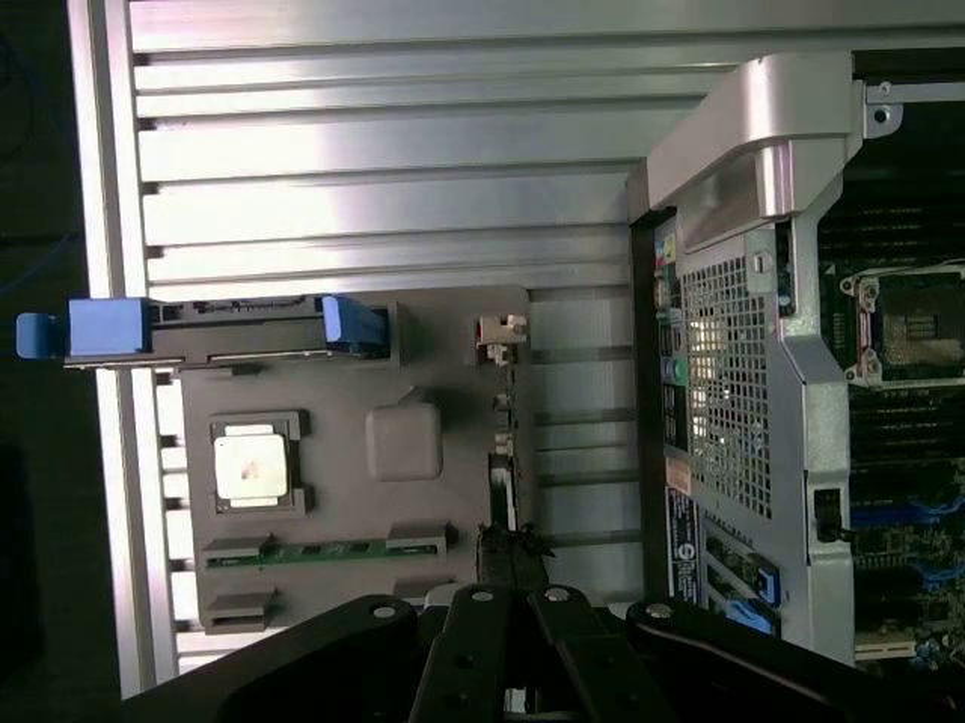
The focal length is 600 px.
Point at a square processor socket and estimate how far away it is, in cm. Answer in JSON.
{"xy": [249, 455], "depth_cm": 35.5}
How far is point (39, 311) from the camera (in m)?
1.22
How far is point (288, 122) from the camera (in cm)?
37.4
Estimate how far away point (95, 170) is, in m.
0.37
